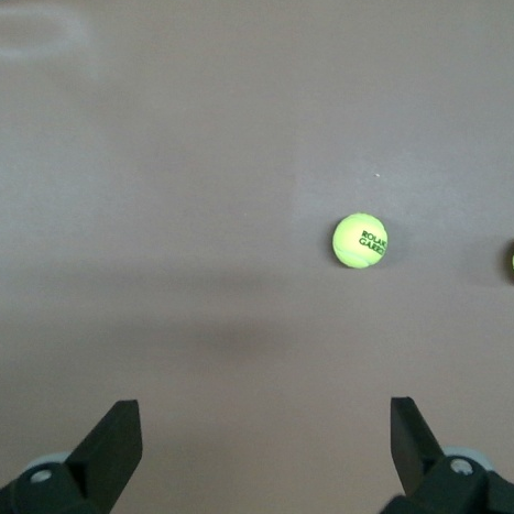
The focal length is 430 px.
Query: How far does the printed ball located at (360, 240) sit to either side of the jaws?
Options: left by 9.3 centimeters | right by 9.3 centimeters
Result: right by 9.3 centimeters
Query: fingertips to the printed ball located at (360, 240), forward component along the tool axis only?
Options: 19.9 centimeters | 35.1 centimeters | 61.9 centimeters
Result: 35.1 centimeters
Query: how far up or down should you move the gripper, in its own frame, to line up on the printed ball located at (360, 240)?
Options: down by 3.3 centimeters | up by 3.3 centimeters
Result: up by 3.3 centimeters
